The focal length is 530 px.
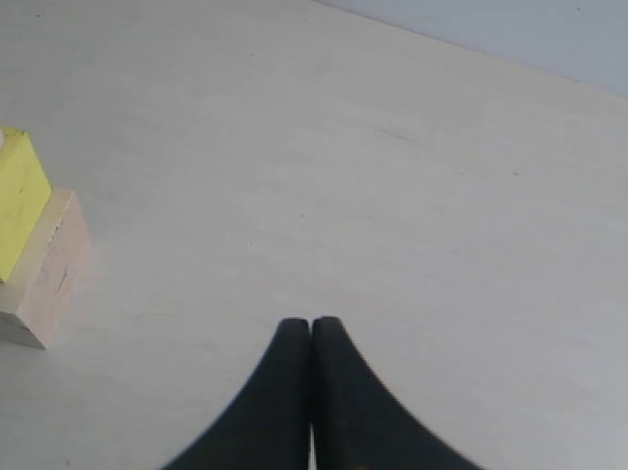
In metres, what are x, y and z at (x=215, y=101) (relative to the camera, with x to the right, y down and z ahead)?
(-0.088, -0.119, 0.469)

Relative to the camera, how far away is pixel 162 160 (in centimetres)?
43.2

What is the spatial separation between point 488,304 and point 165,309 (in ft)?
0.836

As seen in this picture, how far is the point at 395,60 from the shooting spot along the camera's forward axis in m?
0.542

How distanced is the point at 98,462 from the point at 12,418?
6.0 centimetres

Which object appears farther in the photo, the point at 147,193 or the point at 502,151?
the point at 502,151

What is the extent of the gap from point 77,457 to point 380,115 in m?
0.368

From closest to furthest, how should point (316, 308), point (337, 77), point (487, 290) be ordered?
point (316, 308) < point (487, 290) < point (337, 77)

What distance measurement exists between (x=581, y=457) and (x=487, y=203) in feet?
0.695

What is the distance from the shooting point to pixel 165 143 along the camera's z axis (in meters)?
0.439

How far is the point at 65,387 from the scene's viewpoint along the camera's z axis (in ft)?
1.138

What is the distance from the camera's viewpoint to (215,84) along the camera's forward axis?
0.477m

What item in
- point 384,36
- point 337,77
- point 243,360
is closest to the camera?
point 243,360

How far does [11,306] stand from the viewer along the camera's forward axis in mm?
282

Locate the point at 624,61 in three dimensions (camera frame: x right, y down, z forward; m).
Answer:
(0.320, -0.179, 0.552)

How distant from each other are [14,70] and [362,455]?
47.7 centimetres

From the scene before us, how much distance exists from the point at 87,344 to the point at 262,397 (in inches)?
12.38

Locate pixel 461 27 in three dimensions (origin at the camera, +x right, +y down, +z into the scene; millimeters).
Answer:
(153, -216, 549)

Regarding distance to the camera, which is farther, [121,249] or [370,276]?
[370,276]

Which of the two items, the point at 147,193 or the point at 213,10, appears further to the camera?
the point at 213,10

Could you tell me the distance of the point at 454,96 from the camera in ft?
1.763

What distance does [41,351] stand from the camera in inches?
13.85

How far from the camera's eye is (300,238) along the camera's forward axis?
16.89 inches
